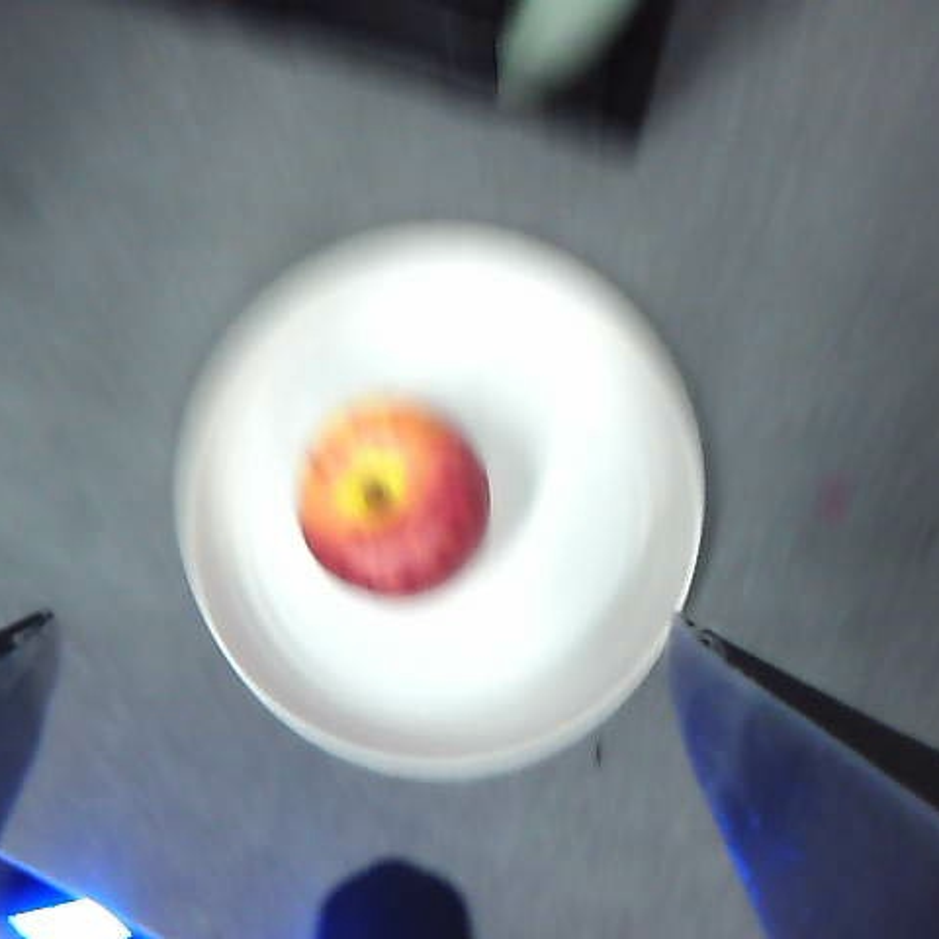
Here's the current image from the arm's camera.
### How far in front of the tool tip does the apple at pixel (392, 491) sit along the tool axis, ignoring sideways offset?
Close to 16.9 centimeters.

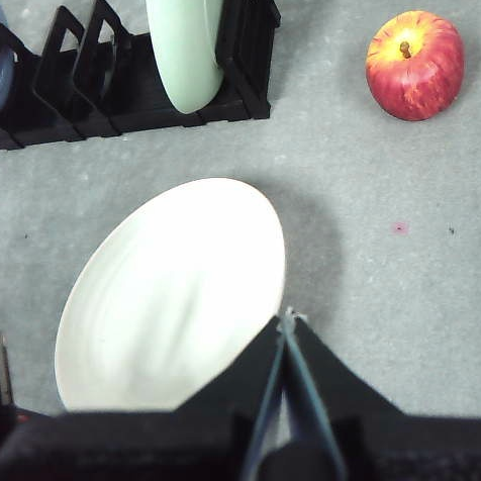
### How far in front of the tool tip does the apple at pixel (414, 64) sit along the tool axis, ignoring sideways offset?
Close to 22.6 centimeters.

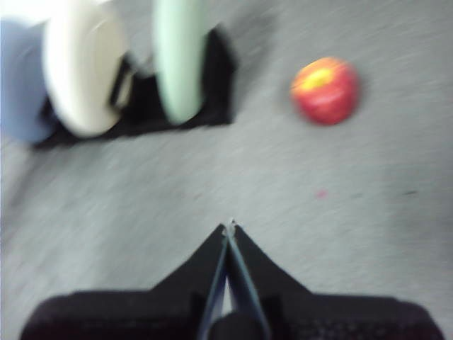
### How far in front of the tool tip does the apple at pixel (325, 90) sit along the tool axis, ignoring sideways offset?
Close to 24.7 centimeters.

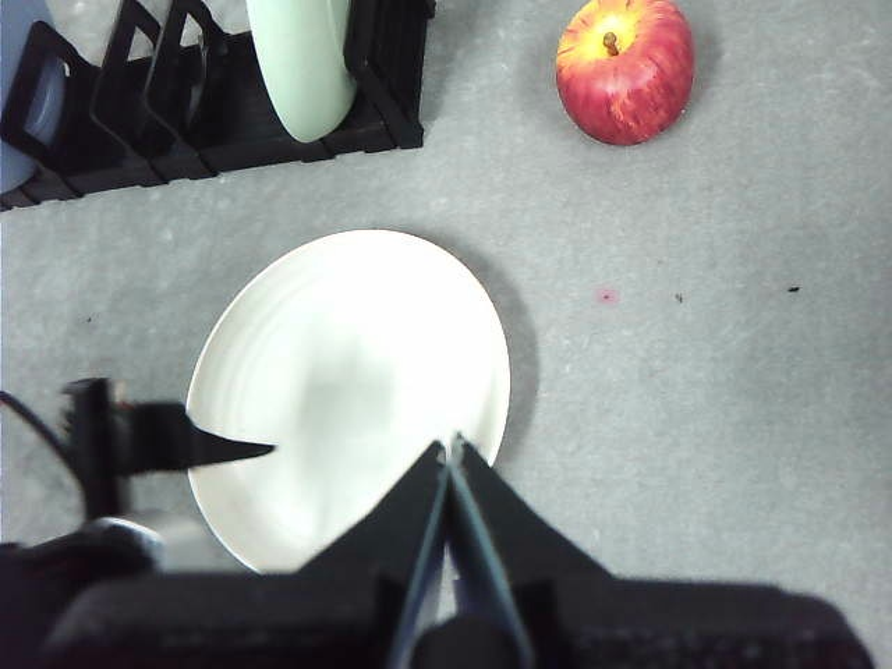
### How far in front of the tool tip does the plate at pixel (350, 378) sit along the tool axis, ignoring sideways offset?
Close to 22.9 centimeters.

